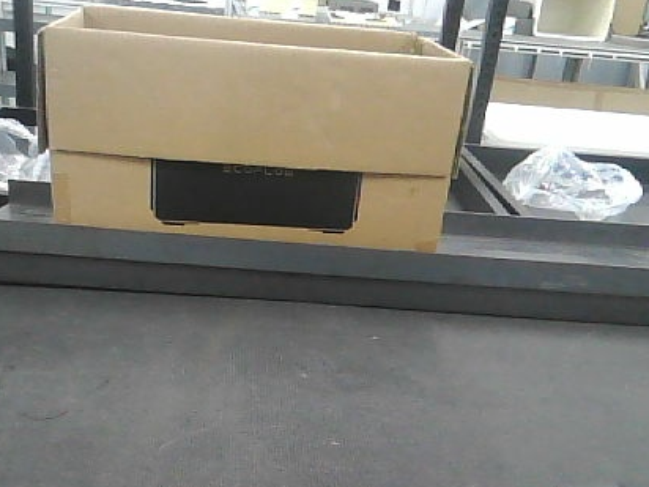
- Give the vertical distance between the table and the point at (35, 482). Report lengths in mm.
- It's 0 mm up.
